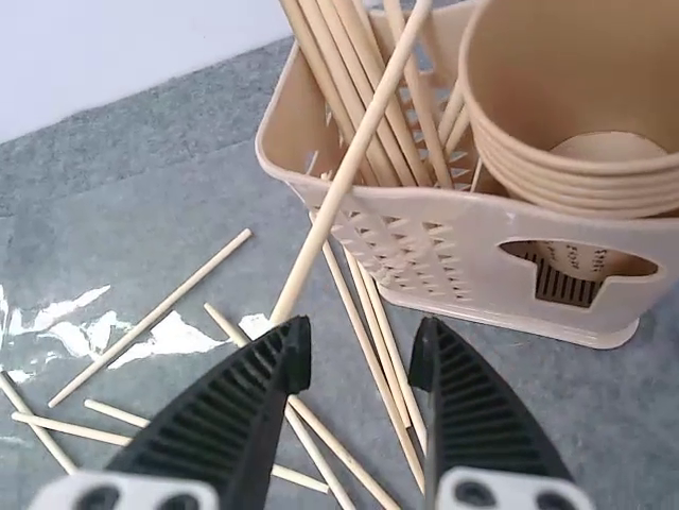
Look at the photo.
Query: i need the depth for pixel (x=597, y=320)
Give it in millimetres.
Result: 227 millimetres
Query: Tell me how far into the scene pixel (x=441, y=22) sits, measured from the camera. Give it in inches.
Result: 7.1 inches
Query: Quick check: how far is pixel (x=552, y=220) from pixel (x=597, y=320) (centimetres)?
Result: 11.2 centimetres
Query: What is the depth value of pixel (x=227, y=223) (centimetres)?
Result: 37.7 centimetres
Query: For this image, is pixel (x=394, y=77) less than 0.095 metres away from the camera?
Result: no
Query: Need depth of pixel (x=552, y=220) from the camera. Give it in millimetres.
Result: 140 millimetres
